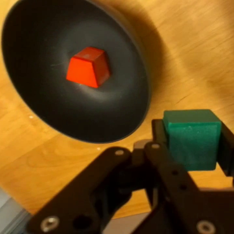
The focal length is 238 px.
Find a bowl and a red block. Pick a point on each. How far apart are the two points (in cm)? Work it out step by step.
Bowl: pixel (35, 42), depth ≈ 27.7 cm
Red block: pixel (86, 68), depth ≈ 25.5 cm
Gap in the image plane ≈ 7.3 cm
Depth gap = 27.7 − 25.5 = 2.2 cm
Total distance = √(gap in the image plane² + depth gap²) = √(7.3² + 2.2²) = 7.6 cm
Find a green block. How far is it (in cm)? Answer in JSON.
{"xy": [193, 146], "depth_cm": 14.6}
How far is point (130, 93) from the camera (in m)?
0.30
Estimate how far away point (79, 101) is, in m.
0.33
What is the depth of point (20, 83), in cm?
29.4
